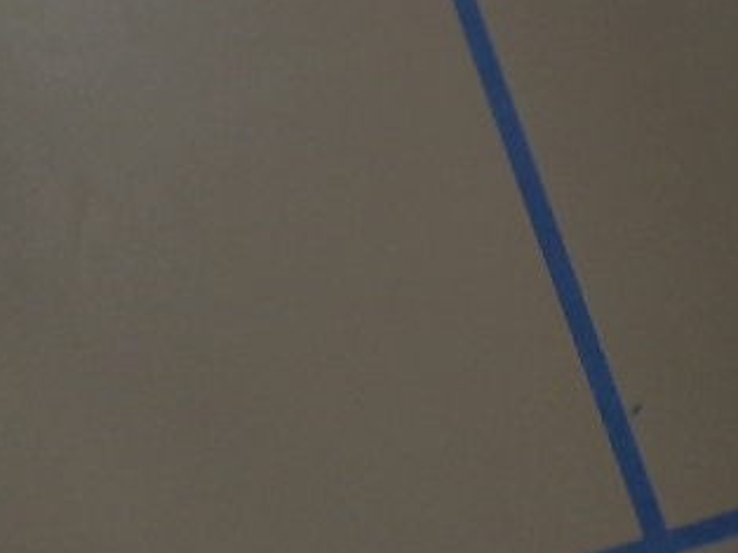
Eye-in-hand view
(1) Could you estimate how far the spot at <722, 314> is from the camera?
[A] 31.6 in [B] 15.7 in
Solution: [B] 15.7 in
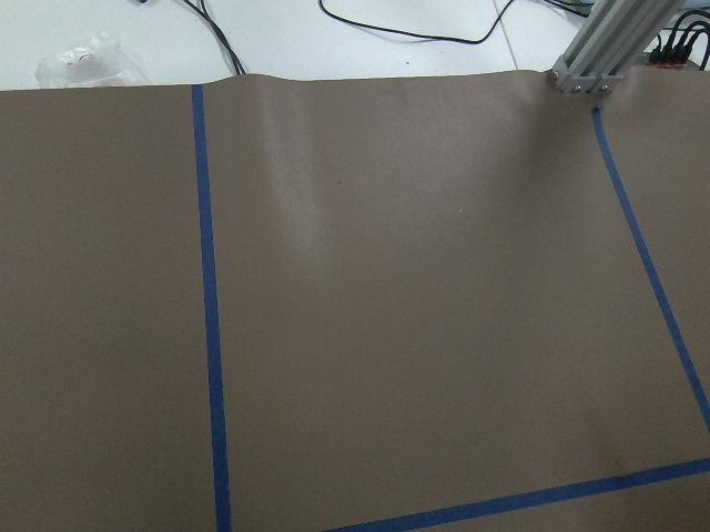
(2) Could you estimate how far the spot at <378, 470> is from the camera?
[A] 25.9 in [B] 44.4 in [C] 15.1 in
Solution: [C] 15.1 in
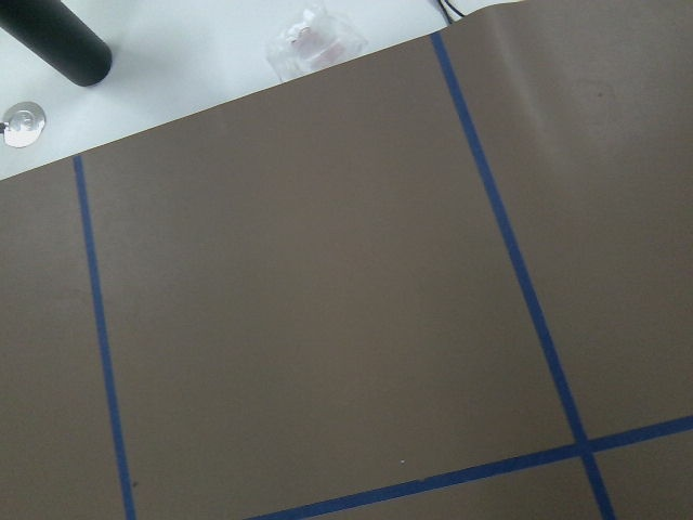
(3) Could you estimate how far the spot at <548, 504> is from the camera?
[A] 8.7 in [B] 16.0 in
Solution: [B] 16.0 in
